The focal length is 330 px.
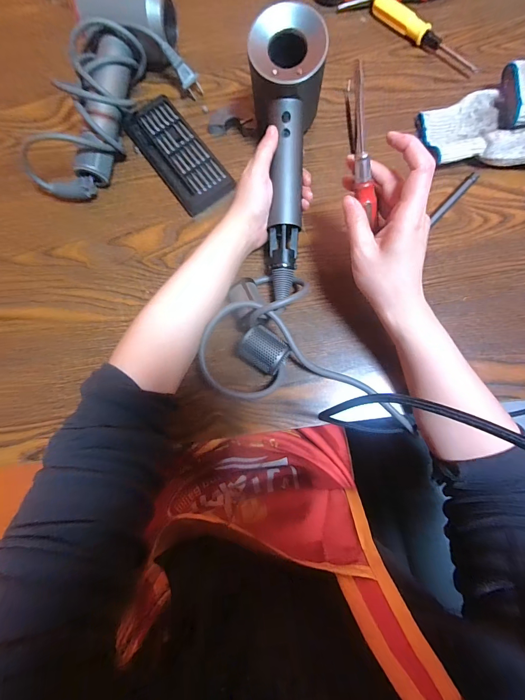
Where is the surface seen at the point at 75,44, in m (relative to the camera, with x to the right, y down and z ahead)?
(-0.208, -0.340, 0.367)

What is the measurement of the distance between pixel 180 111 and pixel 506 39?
413mm

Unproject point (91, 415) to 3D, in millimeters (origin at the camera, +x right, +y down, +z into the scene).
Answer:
(-120, 46, 231)

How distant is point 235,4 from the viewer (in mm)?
441

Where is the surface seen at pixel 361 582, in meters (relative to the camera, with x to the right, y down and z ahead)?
(0.063, 0.149, 0.212)

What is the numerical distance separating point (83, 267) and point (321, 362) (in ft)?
0.986

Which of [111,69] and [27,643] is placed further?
[111,69]

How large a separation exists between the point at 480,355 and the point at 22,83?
671 mm

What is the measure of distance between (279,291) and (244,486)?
0.229m

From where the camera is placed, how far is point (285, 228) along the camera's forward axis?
33.8 centimetres

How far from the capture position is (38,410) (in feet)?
1.217

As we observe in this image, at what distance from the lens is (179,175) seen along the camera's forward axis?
0.391 meters

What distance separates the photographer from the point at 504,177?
0.380 m

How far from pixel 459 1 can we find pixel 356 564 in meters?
0.654

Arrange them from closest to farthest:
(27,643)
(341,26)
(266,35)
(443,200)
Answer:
(27,643) → (266,35) → (443,200) → (341,26)

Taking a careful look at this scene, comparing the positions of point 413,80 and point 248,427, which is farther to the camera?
point 413,80

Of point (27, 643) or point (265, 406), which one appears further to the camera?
point (265, 406)

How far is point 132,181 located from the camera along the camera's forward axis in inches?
16.05

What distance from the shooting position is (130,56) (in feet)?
1.304

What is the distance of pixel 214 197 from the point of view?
0.389m

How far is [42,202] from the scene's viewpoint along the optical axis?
0.408 metres

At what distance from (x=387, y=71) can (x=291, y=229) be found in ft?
0.858

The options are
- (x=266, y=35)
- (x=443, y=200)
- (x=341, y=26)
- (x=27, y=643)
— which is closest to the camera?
(x=27, y=643)
